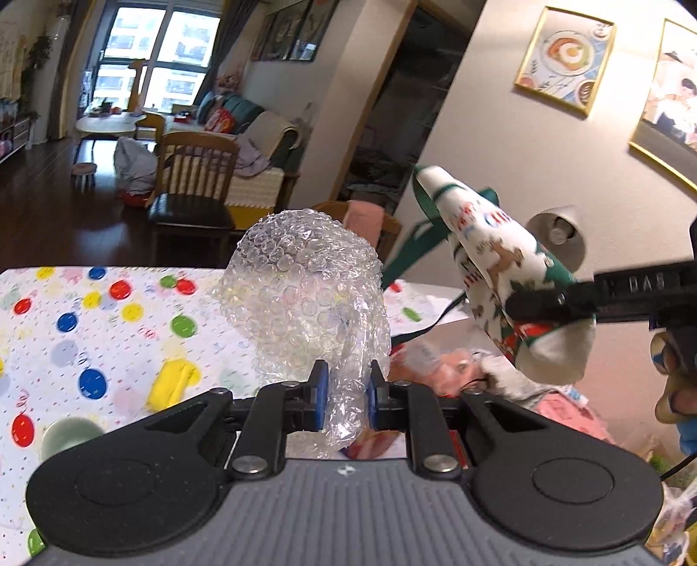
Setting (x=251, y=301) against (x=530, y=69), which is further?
(x=530, y=69)

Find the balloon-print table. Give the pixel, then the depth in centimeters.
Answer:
(87, 322), 38.9 centimeters

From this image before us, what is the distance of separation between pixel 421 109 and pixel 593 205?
3102 mm

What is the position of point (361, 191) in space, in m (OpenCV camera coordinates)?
(0.177, -1.045, 3.352)

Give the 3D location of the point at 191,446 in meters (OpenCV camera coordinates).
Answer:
(-0.034, 0.035, 0.061)

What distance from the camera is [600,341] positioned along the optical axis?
0.69 m

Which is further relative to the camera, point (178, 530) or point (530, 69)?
point (530, 69)

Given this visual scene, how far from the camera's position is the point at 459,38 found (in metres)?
2.01

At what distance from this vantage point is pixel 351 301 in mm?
157

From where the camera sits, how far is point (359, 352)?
144 millimetres

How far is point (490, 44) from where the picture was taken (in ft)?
2.88

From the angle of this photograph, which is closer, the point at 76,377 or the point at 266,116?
the point at 76,377

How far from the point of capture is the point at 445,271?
114.9 centimetres

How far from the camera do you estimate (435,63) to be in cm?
277.9

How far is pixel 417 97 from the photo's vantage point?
10.682 ft

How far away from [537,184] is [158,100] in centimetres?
465.8

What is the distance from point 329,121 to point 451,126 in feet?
3.62

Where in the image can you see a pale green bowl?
(65, 436)

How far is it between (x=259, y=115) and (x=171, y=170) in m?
1.12
